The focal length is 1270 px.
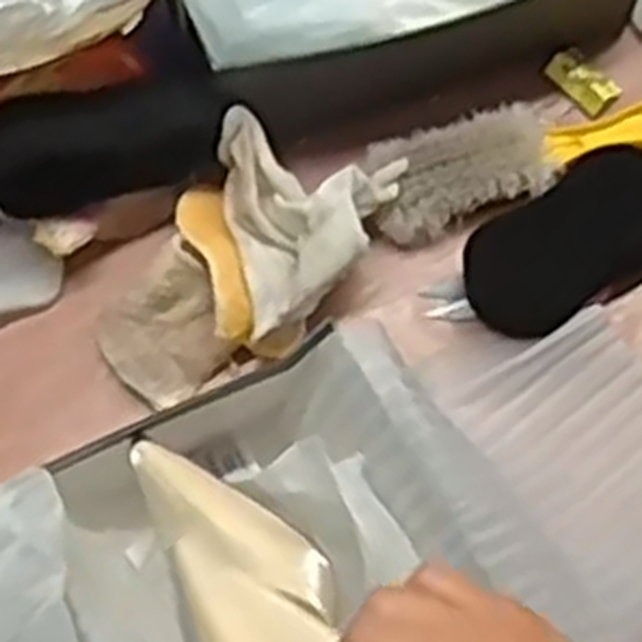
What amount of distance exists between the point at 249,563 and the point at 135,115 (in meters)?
0.252

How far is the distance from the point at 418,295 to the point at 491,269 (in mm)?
48

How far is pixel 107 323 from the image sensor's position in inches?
27.86

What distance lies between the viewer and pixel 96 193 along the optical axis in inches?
27.77

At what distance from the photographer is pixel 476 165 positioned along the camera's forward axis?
28.02 inches

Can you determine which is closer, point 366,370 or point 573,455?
point 366,370

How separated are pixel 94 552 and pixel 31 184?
0.670 feet

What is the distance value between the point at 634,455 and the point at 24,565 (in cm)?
34.1

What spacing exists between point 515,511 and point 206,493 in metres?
0.145

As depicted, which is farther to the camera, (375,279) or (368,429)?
(375,279)

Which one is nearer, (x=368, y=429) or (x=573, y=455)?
(x=368, y=429)

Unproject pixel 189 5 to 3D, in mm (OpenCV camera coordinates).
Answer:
(-66, -157, 653)

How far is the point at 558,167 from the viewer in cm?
72.0

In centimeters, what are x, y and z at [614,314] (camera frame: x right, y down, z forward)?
(16.3, -0.3, 70.6)

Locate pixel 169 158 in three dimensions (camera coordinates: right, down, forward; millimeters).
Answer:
(-83, -88, 709)

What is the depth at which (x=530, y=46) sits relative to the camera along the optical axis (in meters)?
0.769

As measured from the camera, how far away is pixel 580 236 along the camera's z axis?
26.84 inches

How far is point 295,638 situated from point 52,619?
0.122m

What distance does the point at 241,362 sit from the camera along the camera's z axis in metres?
0.701

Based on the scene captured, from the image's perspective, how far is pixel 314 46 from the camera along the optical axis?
0.651 meters

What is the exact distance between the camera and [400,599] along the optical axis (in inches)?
16.36
